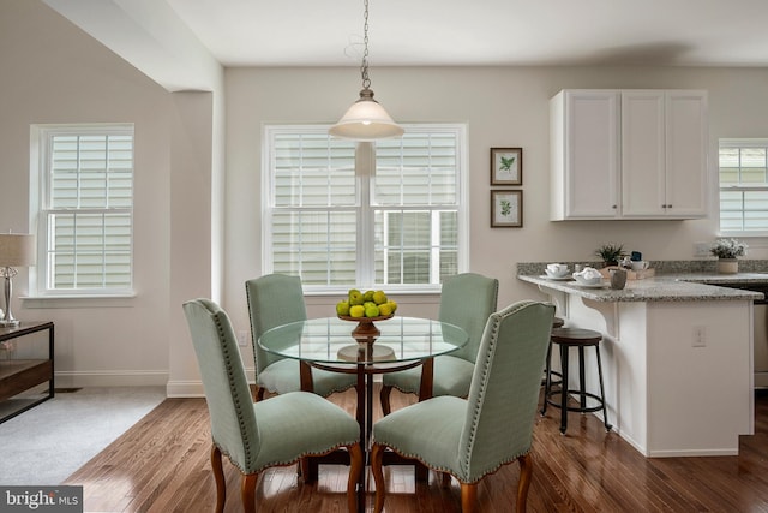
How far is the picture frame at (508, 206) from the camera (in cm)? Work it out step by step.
Endpoints: (506, 189), (506, 228)
True span ≈ 33.6 cm
Span in the image = 228 - 189 = 39 px
Focal length ≈ 460 px
Depth = focal length * true span / span in the image = 460 * 33.6 / 39 = 396.3 cm
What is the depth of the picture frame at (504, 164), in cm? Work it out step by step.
Endpoints: (506, 147), (506, 185)
True span ≈ 33.6 cm
Span in the image = 185 - 147 = 38 px
Depth = focal length * true span / span in the image = 460 * 33.6 / 38 = 406.7 cm
